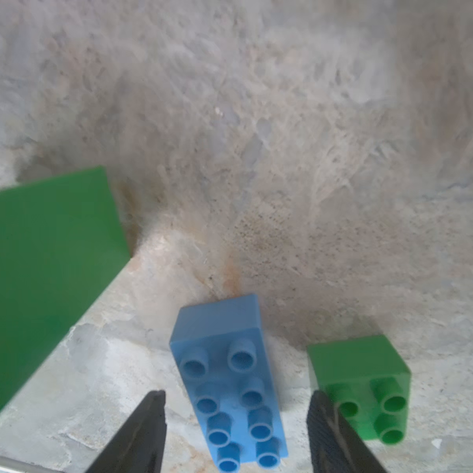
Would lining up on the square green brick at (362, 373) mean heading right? Yes.
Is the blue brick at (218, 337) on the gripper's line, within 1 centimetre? No.
